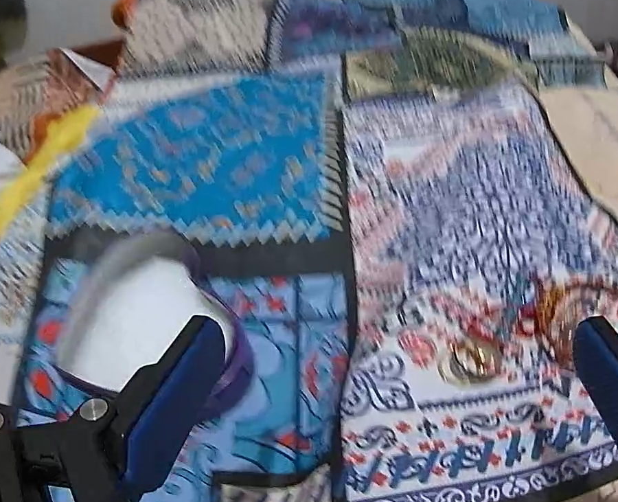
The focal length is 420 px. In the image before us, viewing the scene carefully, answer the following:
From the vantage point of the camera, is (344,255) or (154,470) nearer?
(154,470)

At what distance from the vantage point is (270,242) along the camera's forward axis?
10.33 inches

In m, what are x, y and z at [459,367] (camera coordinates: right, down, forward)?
(0.059, 0.049, 0.161)

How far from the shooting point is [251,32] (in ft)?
1.754

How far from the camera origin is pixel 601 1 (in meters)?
1.264

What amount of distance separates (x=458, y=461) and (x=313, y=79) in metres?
0.401

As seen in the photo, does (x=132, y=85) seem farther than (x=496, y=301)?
Yes

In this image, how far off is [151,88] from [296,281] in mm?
409

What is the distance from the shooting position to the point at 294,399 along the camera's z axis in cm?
19.4

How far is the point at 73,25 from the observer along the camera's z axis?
126.1 cm

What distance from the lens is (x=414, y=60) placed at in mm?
435

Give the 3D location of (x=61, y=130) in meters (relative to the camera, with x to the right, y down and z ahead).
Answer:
(-0.344, -0.146, 0.485)

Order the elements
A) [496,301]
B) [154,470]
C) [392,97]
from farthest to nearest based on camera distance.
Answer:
1. [392,97]
2. [496,301]
3. [154,470]

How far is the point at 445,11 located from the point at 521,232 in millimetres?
584

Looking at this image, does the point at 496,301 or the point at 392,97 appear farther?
the point at 392,97

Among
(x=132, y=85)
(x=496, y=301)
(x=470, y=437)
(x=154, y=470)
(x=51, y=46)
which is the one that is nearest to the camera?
(x=154, y=470)

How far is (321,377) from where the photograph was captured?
19.9 centimetres

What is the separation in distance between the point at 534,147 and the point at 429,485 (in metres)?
0.220

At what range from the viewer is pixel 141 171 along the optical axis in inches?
11.27

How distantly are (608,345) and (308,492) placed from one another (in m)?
0.120

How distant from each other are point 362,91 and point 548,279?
0.296 m

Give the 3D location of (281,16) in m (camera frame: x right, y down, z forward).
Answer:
(-0.054, -0.344, 0.560)

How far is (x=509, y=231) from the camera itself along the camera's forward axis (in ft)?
0.657
